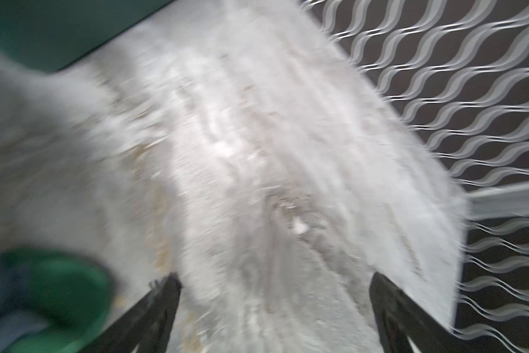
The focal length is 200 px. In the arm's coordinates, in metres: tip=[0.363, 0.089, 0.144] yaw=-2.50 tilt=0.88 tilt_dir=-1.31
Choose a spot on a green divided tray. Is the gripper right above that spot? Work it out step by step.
Green divided tray: pixel (50, 31)
Spot straight below the gripper: (221, 267)
Error right in the image ≈ -0.161 m
Error up in the image ≈ 0.177 m
Image right, in the arm's axes = (cos(yaw), sin(yaw)) = (cos(-2.50), sin(-2.50)) = (-0.801, -0.598)
Image up, in the arm's axes = (-sin(yaw), cos(yaw)) = (0.598, -0.801)
Move = error right * image right + error up * image up = -0.161 * (-0.801, -0.598) + 0.177 * (0.598, -0.801) = (0.235, -0.045) m
New position = tip + move = (0.363, 0.089) + (0.235, -0.045) = (0.598, 0.044) m
Length of the move = sqrt(0.235^2 + (-0.045)^2) = 0.239 m
Lined up (within 0.02 m)? 0.239 >= 0.02, so no
